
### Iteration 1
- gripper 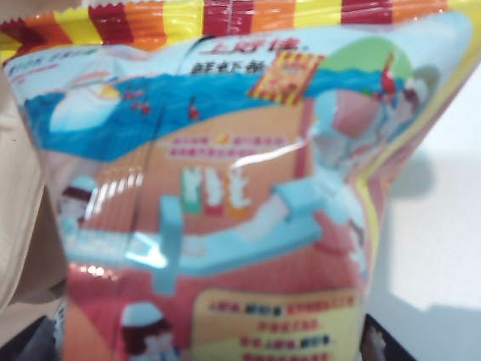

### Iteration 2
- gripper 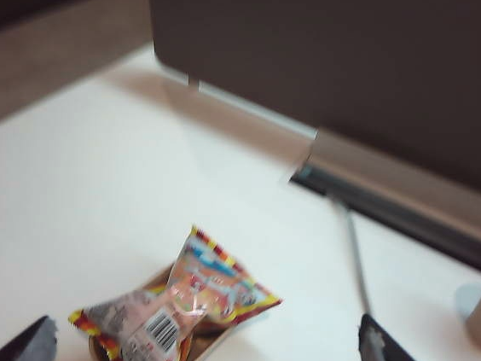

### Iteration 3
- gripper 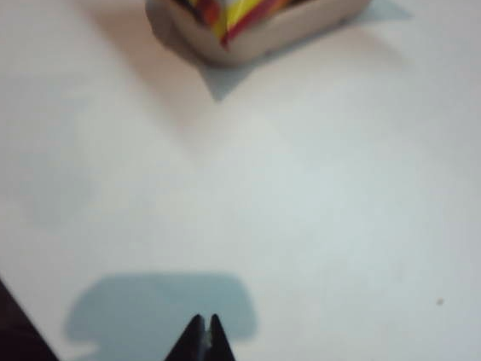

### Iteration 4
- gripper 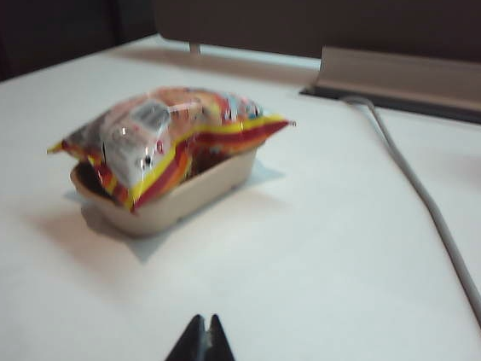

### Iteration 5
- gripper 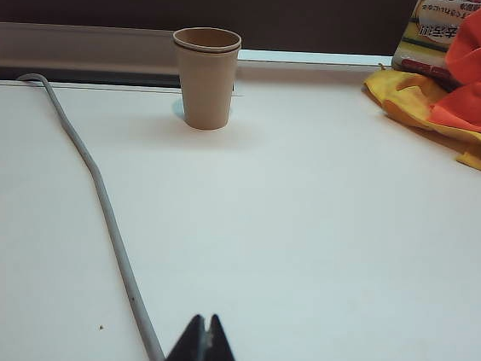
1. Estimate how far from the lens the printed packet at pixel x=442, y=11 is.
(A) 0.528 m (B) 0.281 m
A
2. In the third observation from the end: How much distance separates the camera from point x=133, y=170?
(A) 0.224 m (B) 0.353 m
A
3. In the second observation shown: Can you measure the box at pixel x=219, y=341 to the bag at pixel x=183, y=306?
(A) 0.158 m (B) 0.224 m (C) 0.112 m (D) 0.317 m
C
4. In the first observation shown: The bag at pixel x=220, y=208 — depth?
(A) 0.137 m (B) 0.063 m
B
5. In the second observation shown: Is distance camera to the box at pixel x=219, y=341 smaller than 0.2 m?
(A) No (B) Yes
A
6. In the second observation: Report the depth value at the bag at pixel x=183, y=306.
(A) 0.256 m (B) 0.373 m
B
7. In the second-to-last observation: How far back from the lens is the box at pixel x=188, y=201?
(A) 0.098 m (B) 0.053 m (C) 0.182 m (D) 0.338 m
D
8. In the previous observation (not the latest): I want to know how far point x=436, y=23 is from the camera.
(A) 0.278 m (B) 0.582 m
B
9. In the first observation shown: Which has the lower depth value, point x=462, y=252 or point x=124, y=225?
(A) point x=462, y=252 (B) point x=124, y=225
B
